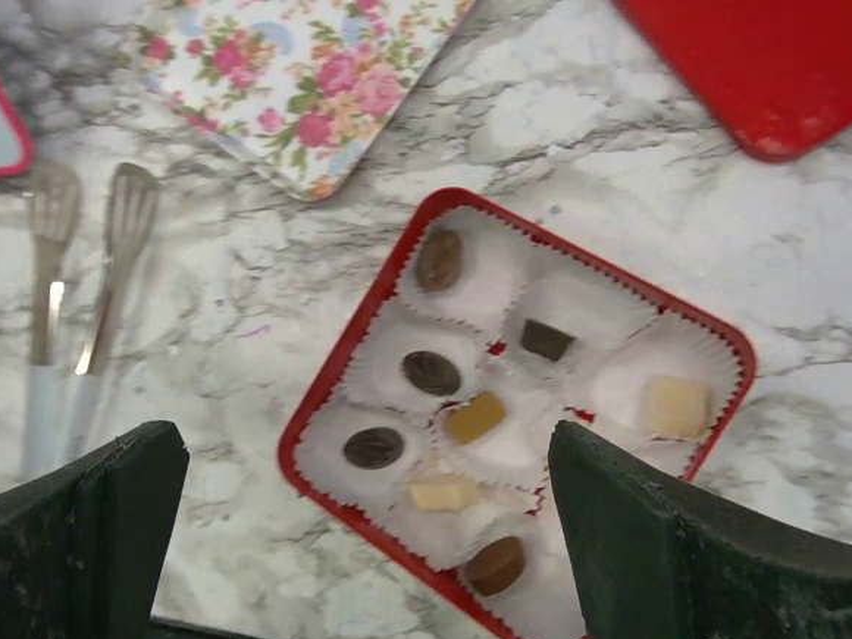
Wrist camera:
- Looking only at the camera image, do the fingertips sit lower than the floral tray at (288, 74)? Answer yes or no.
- Yes.
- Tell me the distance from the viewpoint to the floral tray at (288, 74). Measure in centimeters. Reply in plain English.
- Maybe 43.3 cm.
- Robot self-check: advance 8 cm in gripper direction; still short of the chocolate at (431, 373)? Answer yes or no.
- yes
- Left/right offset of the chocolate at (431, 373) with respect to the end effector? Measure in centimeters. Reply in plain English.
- 3.2 cm to the right, more or less.
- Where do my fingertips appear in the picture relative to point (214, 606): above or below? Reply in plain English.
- The fingertips appear above point (214, 606) in the picture.
